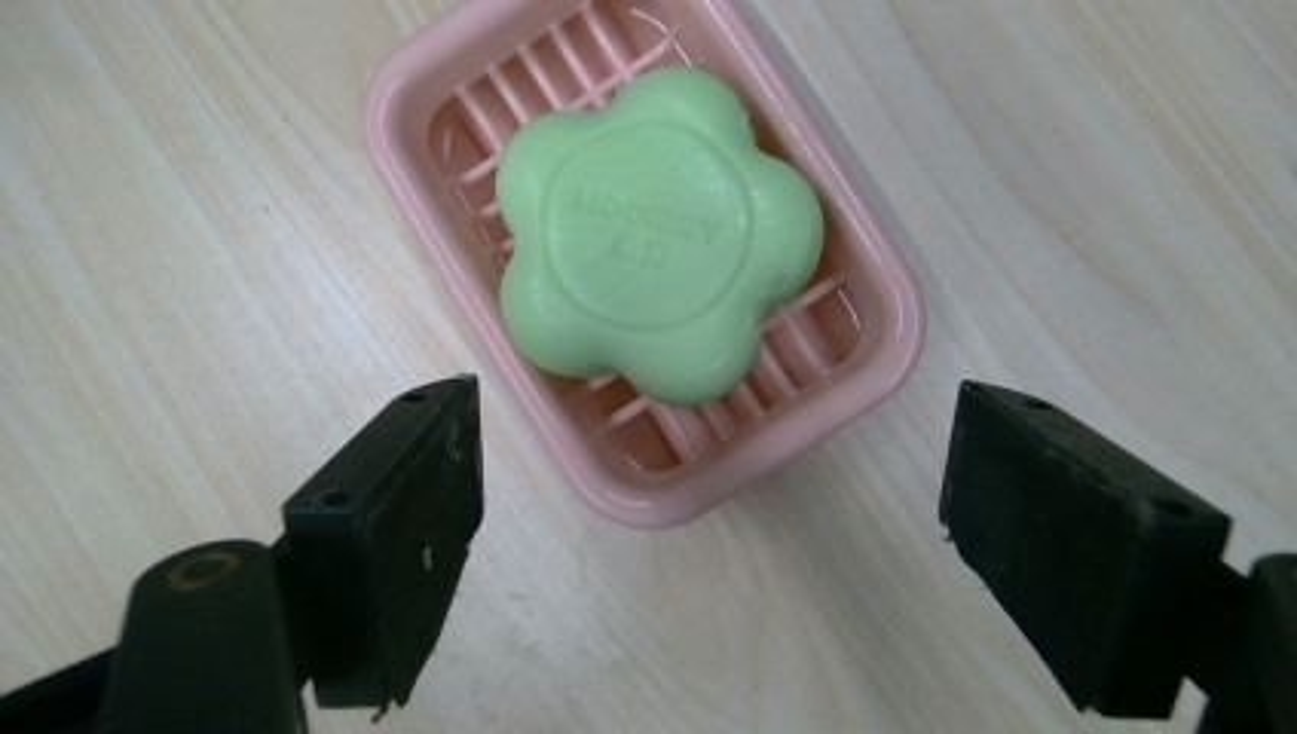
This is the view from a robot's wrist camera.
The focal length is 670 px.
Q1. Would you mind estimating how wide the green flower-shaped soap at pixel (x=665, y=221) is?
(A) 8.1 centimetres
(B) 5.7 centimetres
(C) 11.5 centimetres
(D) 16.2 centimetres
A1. B

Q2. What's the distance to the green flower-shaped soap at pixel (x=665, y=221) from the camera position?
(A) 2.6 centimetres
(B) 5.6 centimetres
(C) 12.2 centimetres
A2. C

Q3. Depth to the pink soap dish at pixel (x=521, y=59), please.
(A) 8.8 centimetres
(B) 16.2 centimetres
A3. B

